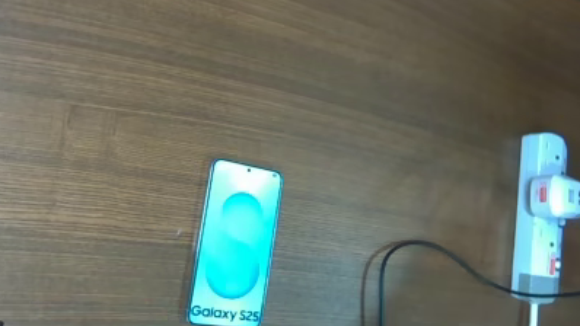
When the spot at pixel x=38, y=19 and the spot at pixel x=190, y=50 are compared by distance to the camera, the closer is the spot at pixel x=38, y=19.
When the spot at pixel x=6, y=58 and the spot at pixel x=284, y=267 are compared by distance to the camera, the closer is the spot at pixel x=6, y=58.
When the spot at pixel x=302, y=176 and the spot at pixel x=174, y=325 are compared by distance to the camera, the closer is the spot at pixel x=174, y=325.
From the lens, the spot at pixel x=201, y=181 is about 0.41 meters away.
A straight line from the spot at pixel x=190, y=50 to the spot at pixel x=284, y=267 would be 0.22 meters long.
